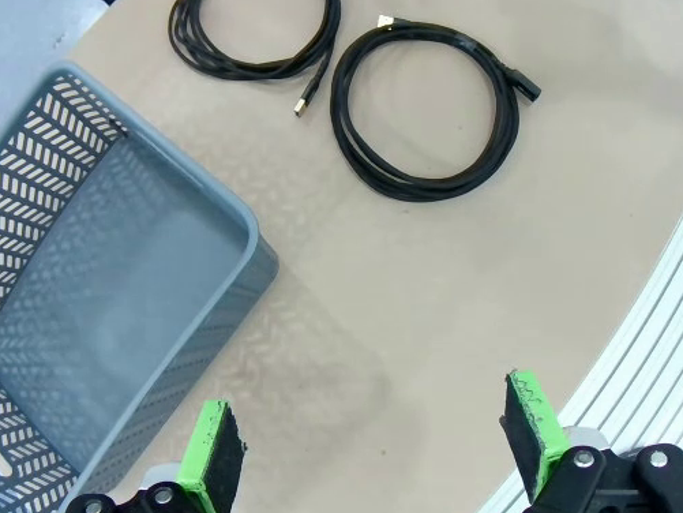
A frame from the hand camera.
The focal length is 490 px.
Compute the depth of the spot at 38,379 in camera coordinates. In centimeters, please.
40.1
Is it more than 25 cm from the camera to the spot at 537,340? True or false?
True
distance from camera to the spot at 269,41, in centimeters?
43.2
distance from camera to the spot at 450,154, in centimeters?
40.9
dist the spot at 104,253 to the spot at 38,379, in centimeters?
14.2
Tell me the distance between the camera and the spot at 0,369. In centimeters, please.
40.4
